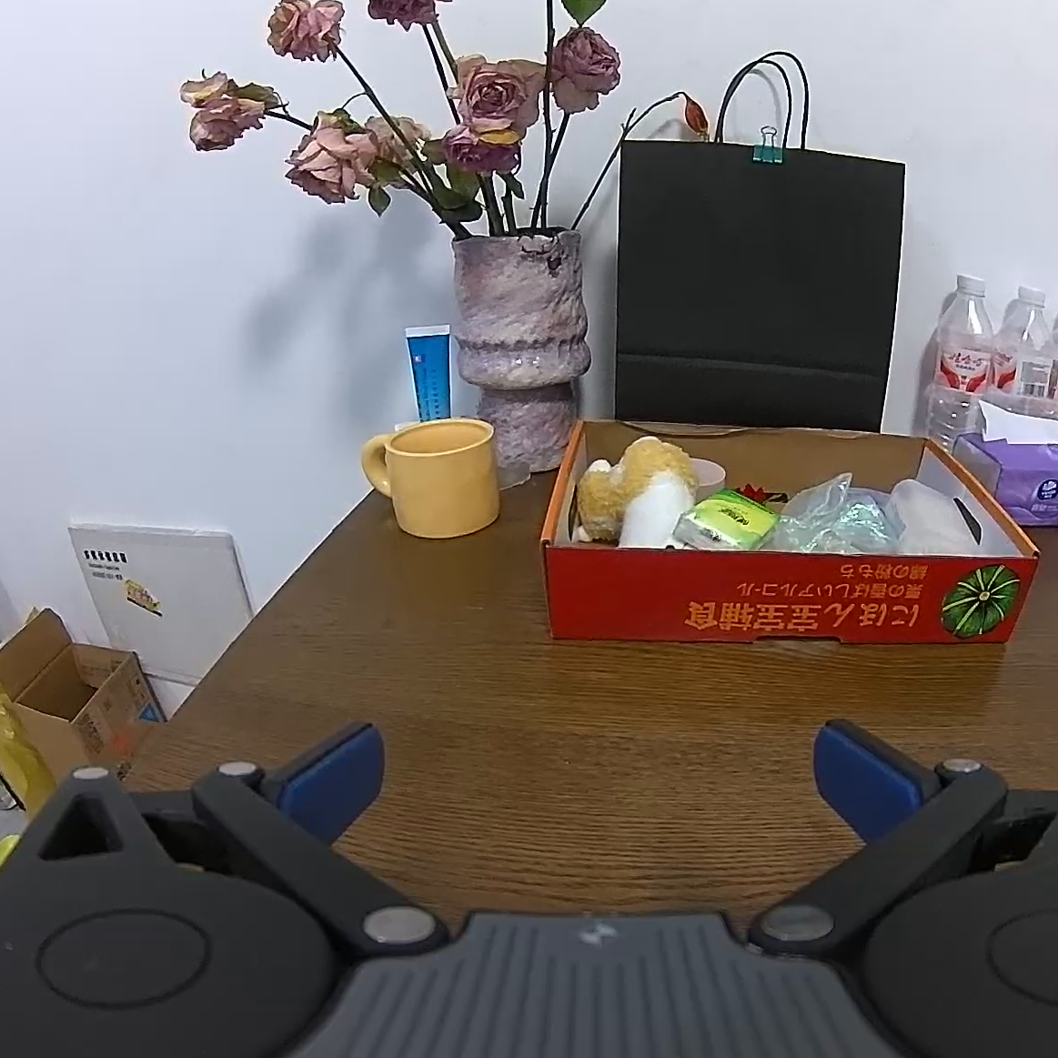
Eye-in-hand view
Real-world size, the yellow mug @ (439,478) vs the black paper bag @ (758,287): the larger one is the black paper bag.
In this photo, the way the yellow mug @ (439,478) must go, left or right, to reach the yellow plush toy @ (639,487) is right.
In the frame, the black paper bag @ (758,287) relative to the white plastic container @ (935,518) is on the left.
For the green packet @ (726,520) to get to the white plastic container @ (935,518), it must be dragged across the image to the right.
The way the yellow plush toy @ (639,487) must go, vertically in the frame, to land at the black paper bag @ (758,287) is up.
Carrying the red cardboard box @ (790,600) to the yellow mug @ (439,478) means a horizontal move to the left in the frame.
